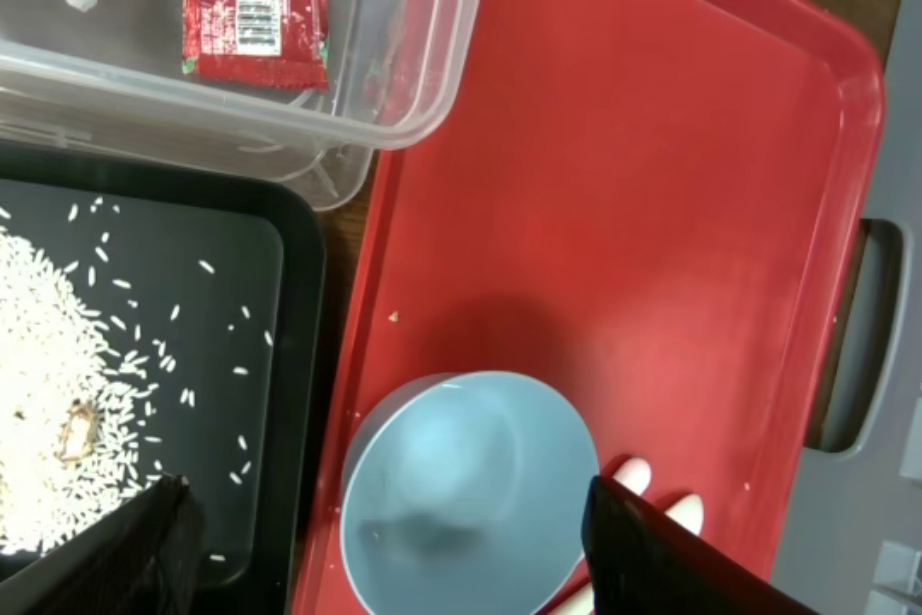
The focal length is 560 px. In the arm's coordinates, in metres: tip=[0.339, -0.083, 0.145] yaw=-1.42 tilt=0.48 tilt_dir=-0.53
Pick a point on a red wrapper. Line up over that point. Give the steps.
Red wrapper: pixel (253, 40)
Where the gripper would land: (280, 357)
Offset right in the picture ≈ -0.011 m
Offset up in the picture ≈ 0.125 m
Picture right, in the arm's axes = (cos(yaw), sin(yaw)) = (cos(-1.42), sin(-1.42)) = (0.150, -0.989)
Picture up, in the arm's axes = (-sin(yaw), cos(yaw)) = (0.989, 0.150)
Move = offset right · picture right + offset up · picture up = -0.011 · (0.150, -0.989) + 0.125 · (0.989, 0.150) = (0.122, 0.030) m
New position = tip + move = (0.339, -0.083) + (0.122, 0.030) = (0.461, -0.053) m
Length of the move = √(0.122² + 0.030²) = 0.126 m
Lined up before the move (within 0.02 m)? 0.126 ≥ 0.02, so no
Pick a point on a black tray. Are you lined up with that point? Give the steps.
Black tray: pixel (239, 222)
Where the gripper would land: (280, 357)
Offset right in the picture ≈ -0.017 m
Offset up in the picture ≈ 0.056 m
Picture right, in the arm's axes = (cos(yaw), sin(yaw)) = (cos(-1.42), sin(-1.42)) = (0.150, -0.989)
Picture up, in the arm's axes = (-sin(yaw), cos(yaw)) = (0.989, 0.150)
Move = offset right · picture right + offset up · picture up = -0.017 · (0.150, -0.989) + 0.056 · (0.989, 0.150) = (0.053, 0.025) m
New position = tip + move = (0.339, -0.083) + (0.053, 0.025) = (0.392, -0.058) m
Length of the move = √(0.053² + 0.025²) = 0.059 m
Lined up (within 0.02 m)? 0.059 ≥ 0.02, so no
